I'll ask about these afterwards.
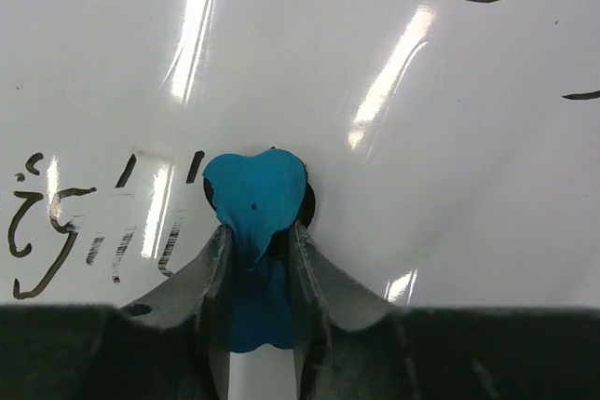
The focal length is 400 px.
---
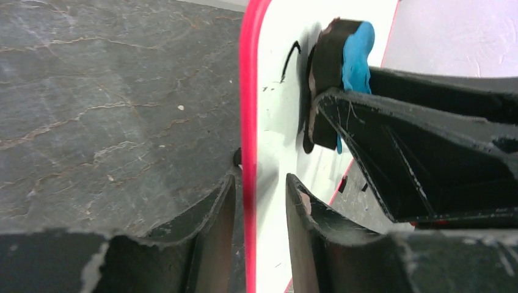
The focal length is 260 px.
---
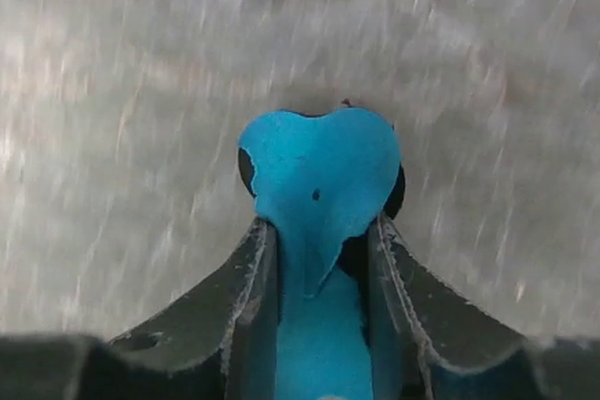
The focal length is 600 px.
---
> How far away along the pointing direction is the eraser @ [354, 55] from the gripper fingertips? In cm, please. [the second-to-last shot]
3.2 centimetres
